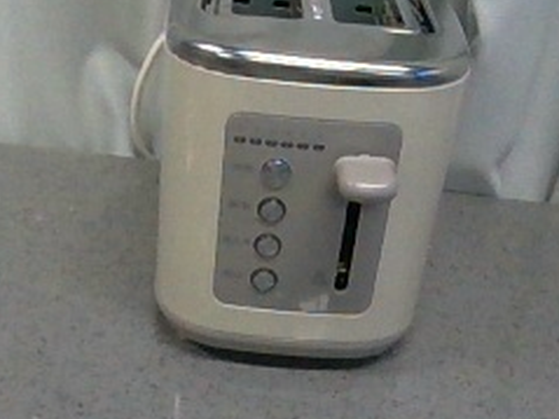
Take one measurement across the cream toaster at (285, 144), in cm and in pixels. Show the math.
Physical size ≈ 14.3 cm
Opposite edges: (160, 133), (447, 160)
Apparent size = √((447 − 160)² + (160 − 133)²) = 288 px
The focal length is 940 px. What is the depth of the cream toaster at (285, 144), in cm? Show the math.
Distance from the camera = focal length × physical size / apparent size = 940 × 14.3 / 288 = 46.7 cm
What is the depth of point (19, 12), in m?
0.70
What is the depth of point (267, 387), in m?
0.52
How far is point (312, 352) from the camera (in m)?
0.52
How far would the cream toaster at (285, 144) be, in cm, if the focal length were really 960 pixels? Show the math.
Distance from the camera = focal length × physical size / apparent size = 960 × 14.3 / 288 = 47.7 cm
